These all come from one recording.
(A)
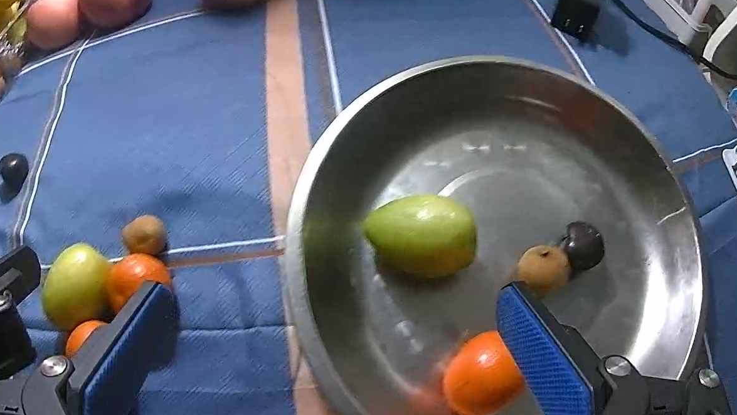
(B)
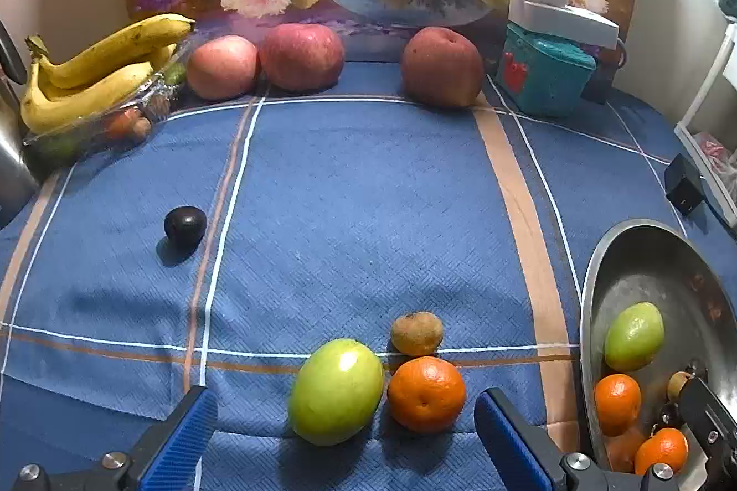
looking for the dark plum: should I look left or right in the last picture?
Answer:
left
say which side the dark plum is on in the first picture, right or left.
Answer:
right
